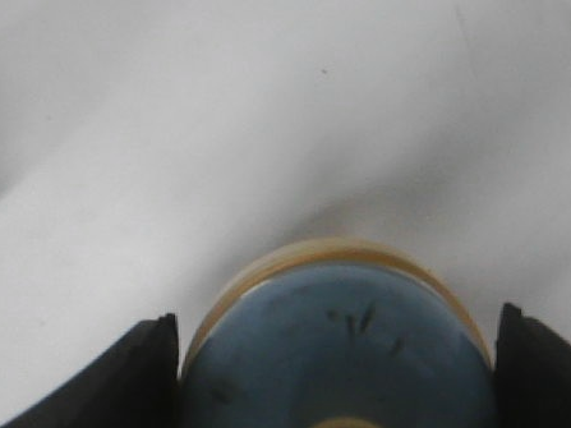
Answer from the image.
distance camera the spot at x=36, y=414
A rough figure will do.
Answer:
8 cm
how far is the spot at x=36, y=414 from the spot at x=468, y=343 in real life
A rough figure will do.
Answer:
7 cm
Which is farther from the spot the photo was taken from, the spot at x=529, y=392 or the spot at x=10, y=311?
Answer:
the spot at x=10, y=311
Between the spot at x=298, y=67 and the spot at x=529, y=392, what's the distance? A rough figure will do.
Answer:
13 cm
What is the depth value of the spot at x=468, y=343? A rough figure will do.
Answer:
10 cm
